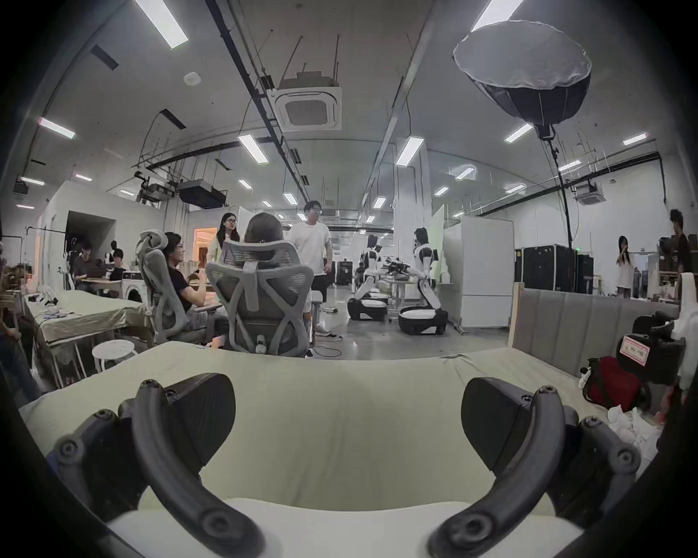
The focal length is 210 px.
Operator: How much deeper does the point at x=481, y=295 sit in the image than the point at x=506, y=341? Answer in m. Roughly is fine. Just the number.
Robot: 0.5
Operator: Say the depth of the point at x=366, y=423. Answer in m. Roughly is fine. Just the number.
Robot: 0.5
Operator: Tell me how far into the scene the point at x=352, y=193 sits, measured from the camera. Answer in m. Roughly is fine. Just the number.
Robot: 7.9
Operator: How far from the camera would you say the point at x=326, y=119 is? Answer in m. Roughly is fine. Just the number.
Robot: 2.6
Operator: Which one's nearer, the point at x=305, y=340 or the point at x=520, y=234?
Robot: point at x=305, y=340
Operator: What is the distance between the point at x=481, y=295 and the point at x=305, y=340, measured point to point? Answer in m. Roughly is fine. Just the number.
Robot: 2.8
